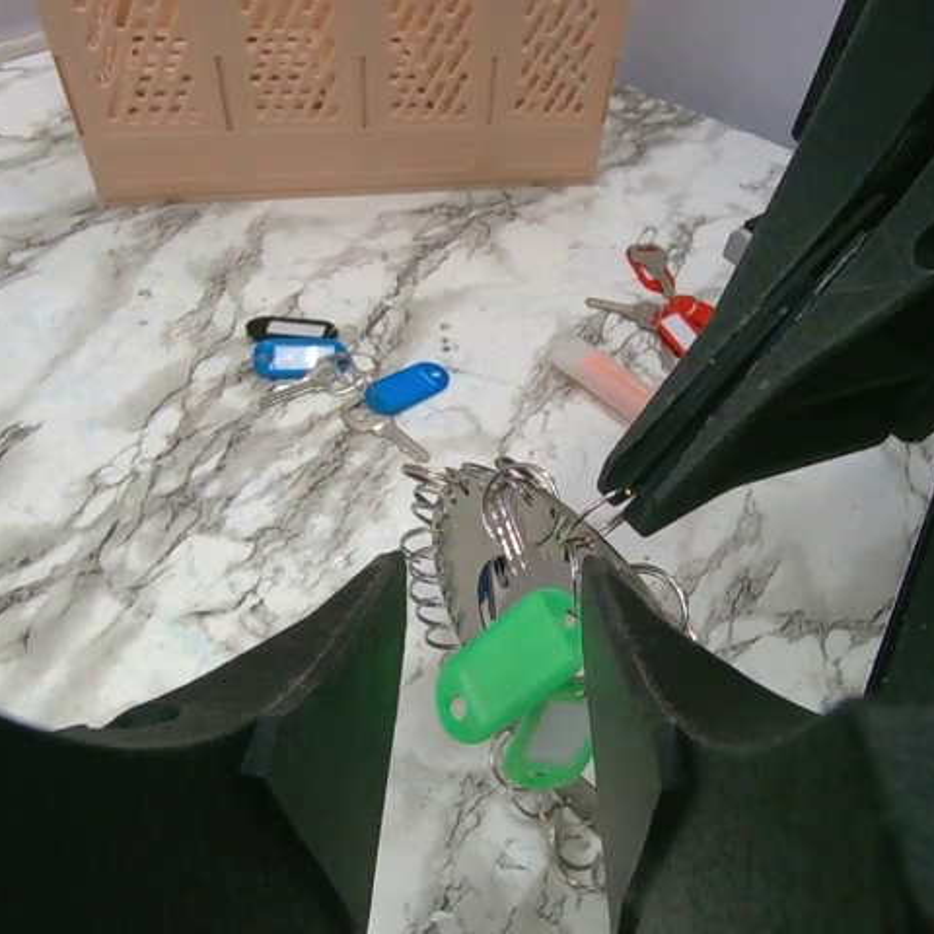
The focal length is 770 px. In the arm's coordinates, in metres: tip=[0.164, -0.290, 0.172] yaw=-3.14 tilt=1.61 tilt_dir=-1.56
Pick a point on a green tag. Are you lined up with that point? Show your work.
Green tag: pixel (528, 652)
Going straight down, the gripper lands at: (477, 679)
Error right in the picture: about 0.011 m
Error up in the picture: about 0.003 m
Picture right, in the arm's axes = (cos(yaw), sin(yaw)) = (cos(-3.14), sin(-3.14)) = (-1.000, -0.002)
Picture up, in the arm's axes = (-sin(yaw), cos(yaw)) = (0.002, -1.000)
Move = error right * picture right + error up * picture up = 0.011 * (-1.000, -0.002) + 0.003 * (0.002, -1.000) = (-0.011, -0.003) m
Target = tip + move = (0.164, -0.290) + (-0.011, -0.003) = (0.153, -0.293) m
Distance to move = sqrt((-0.011)^2 + (-0.003)^2) = 0.011 m
Lined up (within 0.02 m)? 0.011 < 0.02, so yes
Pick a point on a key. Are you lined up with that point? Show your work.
Key: pixel (368, 423)
Going straight down, the gripper lands at: (477, 679)
Error right in the picture: about -0.057 m
Error up in the picture: about 0.187 m
Picture right, in the arm's axes = (cos(yaw), sin(yaw)) = (cos(-3.14), sin(-3.14)) = (-1.000, -0.002)
Picture up, in the arm's axes = (-sin(yaw), cos(yaw)) = (0.002, -1.000)
Move = error right * picture right + error up * picture up = -0.057 * (-1.000, -0.002) + 0.187 * (0.002, -1.000) = (0.057, -0.187) m
Target = tip + move = (0.164, -0.290) + (0.057, -0.187) = (0.221, -0.477) m
Distance to move = sqrt(0.057^2 + (-0.187)^2) = 0.195 m
Lined up (within 0.02 m)? 0.195 >= 0.02, so no
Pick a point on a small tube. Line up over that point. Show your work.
Small tube: pixel (627, 394)
Going straight down, the gripper lands at: (477, 679)
Error right in the picture: about 0.074 m
Error up in the picture: about 0.214 m
Picture right, in the arm's axes = (cos(yaw), sin(yaw)) = (cos(-3.14), sin(-3.14)) = (-1.000, -0.002)
Picture up, in the arm's axes = (-sin(yaw), cos(yaw)) = (0.002, -1.000)
Move = error right * picture right + error up * picture up = 0.074 * (-1.000, -0.002) + 0.214 * (0.002, -1.000) = (-0.074, -0.214) m
Target = tip + move = (0.164, -0.290) + (-0.074, -0.214) = (0.090, -0.504) m
Distance to move = sqrt((-0.074)^2 + (-0.214)^2) = 0.226 m
Lined up already (within 0.02 m)? 0.226 >= 0.02, so no
